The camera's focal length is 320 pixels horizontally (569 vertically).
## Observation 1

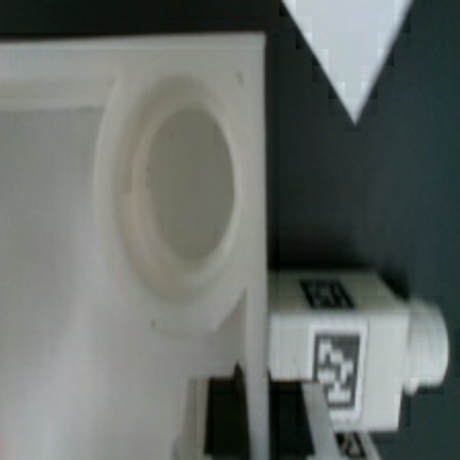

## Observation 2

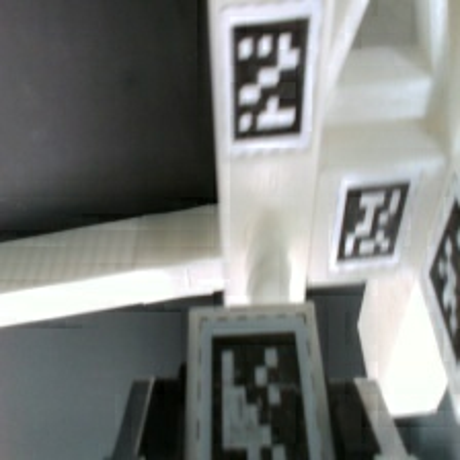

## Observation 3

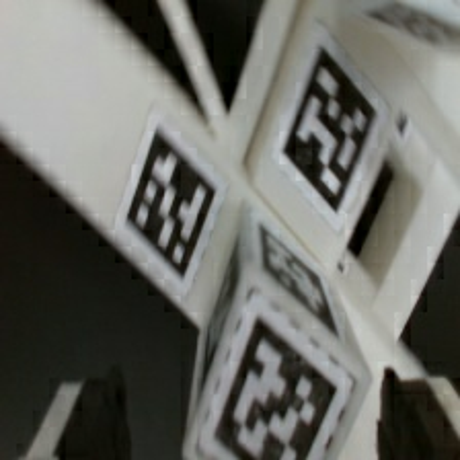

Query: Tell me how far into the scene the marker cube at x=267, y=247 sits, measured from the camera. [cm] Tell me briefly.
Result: Depth: 8.3 cm.
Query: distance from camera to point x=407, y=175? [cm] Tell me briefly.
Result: 18.1 cm from the camera.
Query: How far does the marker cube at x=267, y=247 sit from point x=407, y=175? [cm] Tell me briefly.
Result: I get 13.3 cm.
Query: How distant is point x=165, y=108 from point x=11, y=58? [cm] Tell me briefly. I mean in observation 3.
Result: Best guess: 4.2 cm.
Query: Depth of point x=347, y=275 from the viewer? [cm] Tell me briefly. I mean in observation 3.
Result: Roughly 18.1 cm from the viewpoint.
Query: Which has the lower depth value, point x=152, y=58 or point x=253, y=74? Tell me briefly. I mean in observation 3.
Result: Point x=253, y=74, by the look of it.
